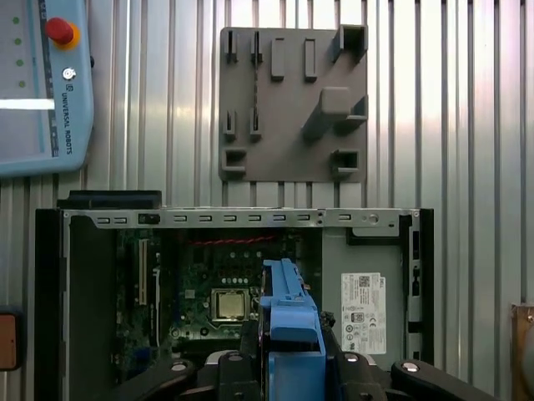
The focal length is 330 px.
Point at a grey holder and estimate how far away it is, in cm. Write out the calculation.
Pixel: (294, 93)
Edges: (293, 29), (293, 180)
Size in pixels = 180 − 29 = 151 px
Physical size ≈ 21.4 cm
Depth = focal length × physical size ÷ size in pixels = 330 × 21.4 ÷ 151 = 46.8 cm
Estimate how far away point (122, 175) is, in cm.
46.1
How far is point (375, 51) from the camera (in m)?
0.478
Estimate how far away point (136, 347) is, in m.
0.441
